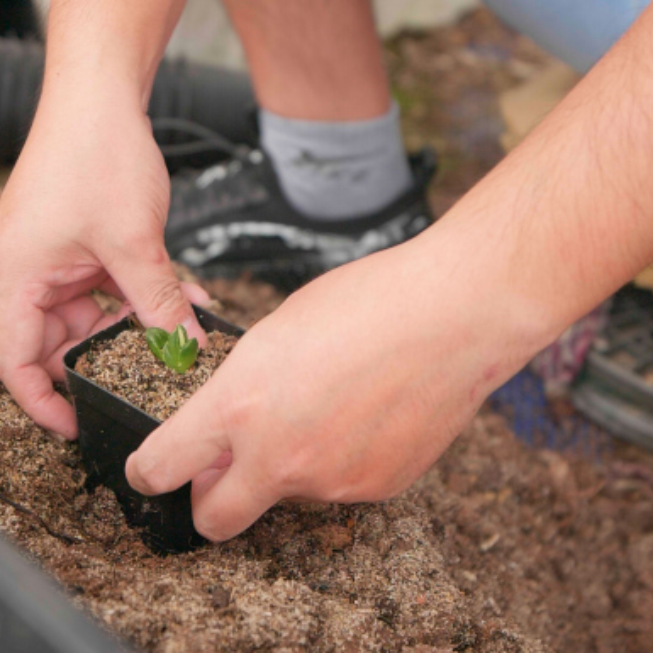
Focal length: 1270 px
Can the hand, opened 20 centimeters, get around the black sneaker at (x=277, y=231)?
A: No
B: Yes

B

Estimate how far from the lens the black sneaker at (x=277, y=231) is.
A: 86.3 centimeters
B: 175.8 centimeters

A

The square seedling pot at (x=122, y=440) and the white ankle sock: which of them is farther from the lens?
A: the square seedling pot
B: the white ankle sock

B

